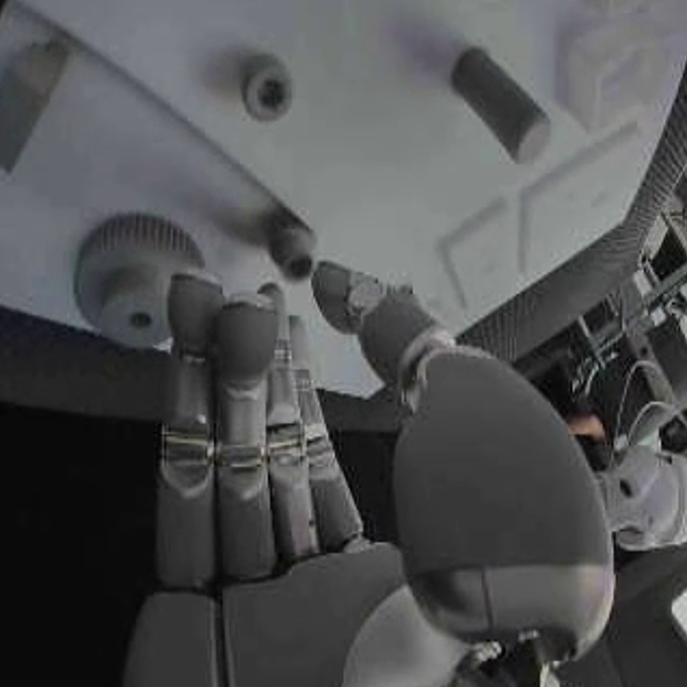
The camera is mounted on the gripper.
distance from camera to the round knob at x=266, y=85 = 6 centimetres
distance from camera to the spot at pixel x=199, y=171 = 9 centimetres
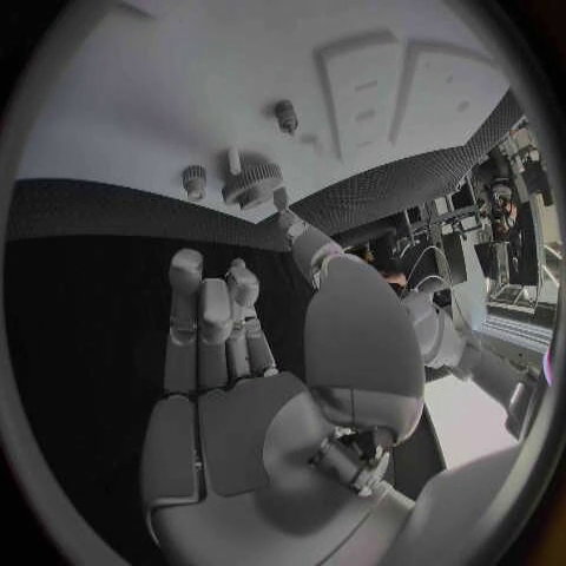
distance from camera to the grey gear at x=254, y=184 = 12 centimetres
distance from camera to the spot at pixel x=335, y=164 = 17 centimetres
